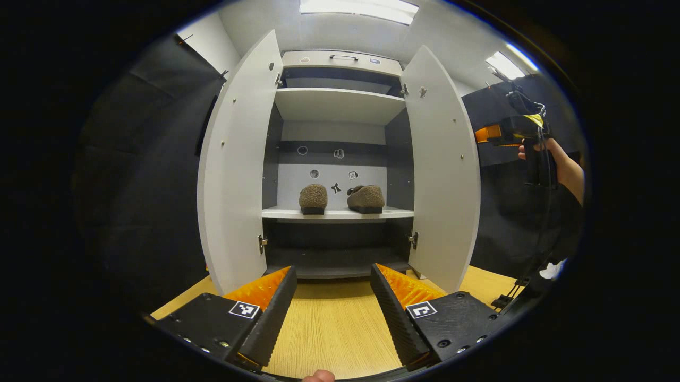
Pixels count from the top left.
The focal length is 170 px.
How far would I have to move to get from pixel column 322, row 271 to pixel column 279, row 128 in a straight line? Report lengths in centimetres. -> The distance is about 64.9 centimetres.
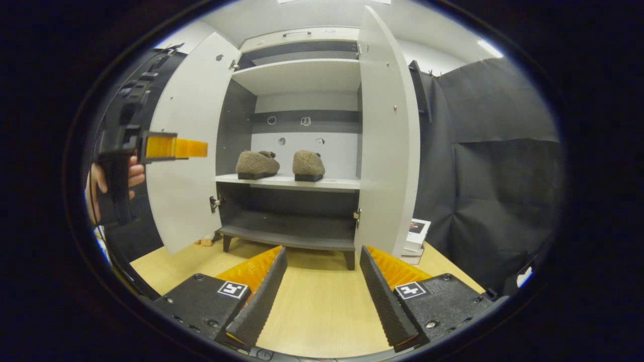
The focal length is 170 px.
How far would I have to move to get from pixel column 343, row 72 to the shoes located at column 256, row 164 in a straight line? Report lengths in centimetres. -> The distance is about 47.8 centimetres.
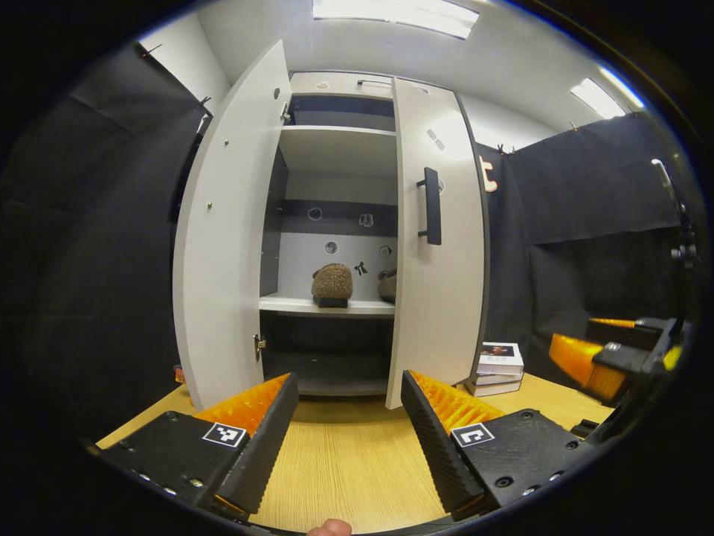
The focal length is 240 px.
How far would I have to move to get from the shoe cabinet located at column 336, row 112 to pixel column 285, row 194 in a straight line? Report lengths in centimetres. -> The distance is about 34.8 centimetres.
